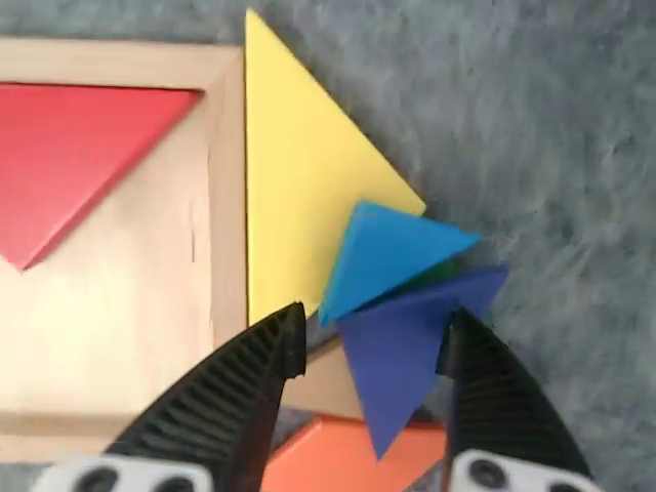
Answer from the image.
Tell me whether the spot at pixel (429, 239) is closer to the camera than the spot at pixel (248, 468). (Y/N) Answer: N
Hey, which is nearer the camera, the light blue triangle located at (388, 255) or the spot at pixel (293, 453)? Answer: the light blue triangle located at (388, 255)
Taking 20 cm as the threshold, is the spot at pixel (175, 237) beyond it from the camera? (Y/N) Answer: N
Distance from the light blue triangle located at (388, 255) to the spot at pixel (255, 150), in cm? Answer: 4.7 cm
Is it more than 30 cm from the camera to the spot at pixel (383, 279)? (Y/N) Answer: N
